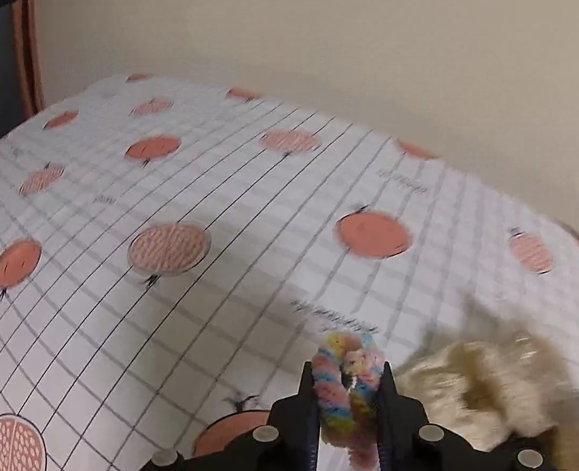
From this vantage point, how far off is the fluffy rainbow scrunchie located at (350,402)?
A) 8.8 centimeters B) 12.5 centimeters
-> A
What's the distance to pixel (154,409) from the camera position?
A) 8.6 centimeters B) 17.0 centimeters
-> B
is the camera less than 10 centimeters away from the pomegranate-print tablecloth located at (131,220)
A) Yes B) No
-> B
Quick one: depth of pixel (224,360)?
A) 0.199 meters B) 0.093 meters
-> A
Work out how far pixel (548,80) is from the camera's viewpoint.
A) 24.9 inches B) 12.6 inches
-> B
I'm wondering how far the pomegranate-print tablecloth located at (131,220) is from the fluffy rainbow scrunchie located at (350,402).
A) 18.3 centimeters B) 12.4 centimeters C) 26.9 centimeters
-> C
